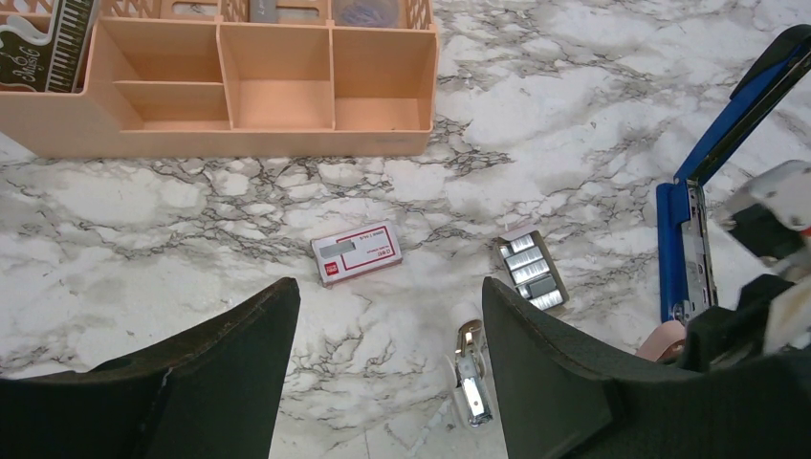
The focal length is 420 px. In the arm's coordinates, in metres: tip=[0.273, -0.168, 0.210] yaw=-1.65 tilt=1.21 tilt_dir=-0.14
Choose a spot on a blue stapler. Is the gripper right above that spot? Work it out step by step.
Blue stapler: at (781, 66)
Spot straight below the gripper: (360, 337)
Error right in the image ≈ 0.306 m
Error up in the image ≈ 0.191 m
Image right, in the arm's axes = (cos(yaw), sin(yaw)) = (cos(-1.65), sin(-1.65)) = (-0.079, -0.997)
Image up, in the arm's axes = (-sin(yaw), cos(yaw)) = (0.997, -0.079)
Move = error right · image right + error up · image up = 0.306 · (-0.079, -0.997) + 0.191 · (0.997, -0.079) = (0.166, -0.320) m
Goal = tip + move = (0.273, -0.168) + (0.166, -0.320) = (0.439, -0.488) m
Distance to move = √(0.166² + (-0.320)²) = 0.360 m
Lined up (within 0.02 m)? 0.360 ≥ 0.02, so no
